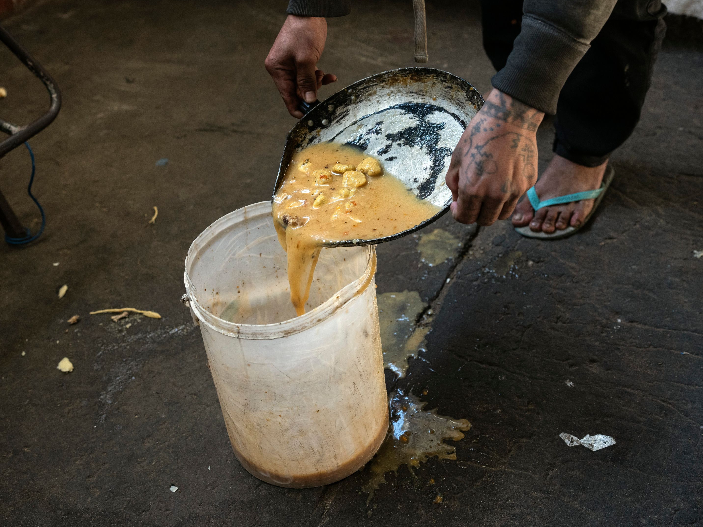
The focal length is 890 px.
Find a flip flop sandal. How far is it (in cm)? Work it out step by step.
Position in the image: (566, 200)
Endpoints: (519, 233), (613, 180)
Size in pixels = √((613 − 519)² + (233 − 180)²) = 108 px
True size ≈ 20.3 cm
Depth = focal length × true size ÷ size in pixels = 890 × 20.3 ÷ 108 = 167.3 cm
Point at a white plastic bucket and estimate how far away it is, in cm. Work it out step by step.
Position in the image: (286, 354)
Endpoints: (235, 213), (337, 479)
Size in pixels = √((337 − 235)² + (479 − 213)²) = 285 px
True size ≈ 39.4 cm
Depth = focal length × true size ÷ size in pixels = 890 × 39.4 ÷ 285 = 123.0 cm
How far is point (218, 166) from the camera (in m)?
1.878
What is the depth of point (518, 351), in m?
1.455
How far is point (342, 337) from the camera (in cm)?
116.4
